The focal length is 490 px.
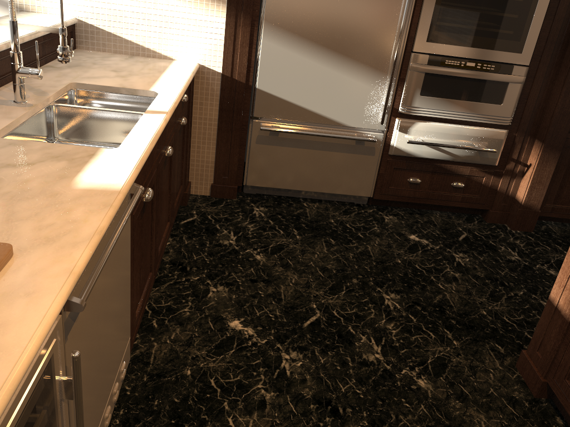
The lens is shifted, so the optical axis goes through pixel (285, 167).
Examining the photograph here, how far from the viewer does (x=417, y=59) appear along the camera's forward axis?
305 centimetres

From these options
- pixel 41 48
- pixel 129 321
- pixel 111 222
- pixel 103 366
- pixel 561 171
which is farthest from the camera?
pixel 561 171

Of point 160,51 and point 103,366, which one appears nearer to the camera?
point 103,366

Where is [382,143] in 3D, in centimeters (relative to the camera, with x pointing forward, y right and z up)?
(332, 66, 16)

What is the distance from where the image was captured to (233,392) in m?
1.92

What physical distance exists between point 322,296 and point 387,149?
1.22 m

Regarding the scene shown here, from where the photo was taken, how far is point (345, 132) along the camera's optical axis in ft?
10.7

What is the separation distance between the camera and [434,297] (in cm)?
264

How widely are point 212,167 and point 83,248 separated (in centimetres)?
220

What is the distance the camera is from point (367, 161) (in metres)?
3.34

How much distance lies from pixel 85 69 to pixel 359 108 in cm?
166

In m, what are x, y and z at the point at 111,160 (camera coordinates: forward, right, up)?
(1.58, -0.56, 0.02)

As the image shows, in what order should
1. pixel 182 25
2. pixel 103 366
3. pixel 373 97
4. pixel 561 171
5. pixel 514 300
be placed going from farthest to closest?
pixel 561 171 > pixel 373 97 > pixel 182 25 > pixel 514 300 > pixel 103 366

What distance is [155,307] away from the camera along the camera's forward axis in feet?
7.56

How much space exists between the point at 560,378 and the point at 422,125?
170 cm

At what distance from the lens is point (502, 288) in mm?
2807

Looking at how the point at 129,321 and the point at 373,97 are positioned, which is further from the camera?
the point at 373,97

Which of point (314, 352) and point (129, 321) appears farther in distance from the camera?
point (314, 352)

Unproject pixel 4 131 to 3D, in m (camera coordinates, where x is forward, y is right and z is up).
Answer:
(1.73, -0.99, 0.13)

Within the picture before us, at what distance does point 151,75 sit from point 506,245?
2500 millimetres

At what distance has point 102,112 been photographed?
2.12 m

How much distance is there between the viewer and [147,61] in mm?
2889

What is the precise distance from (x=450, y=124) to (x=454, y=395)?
5.80 ft
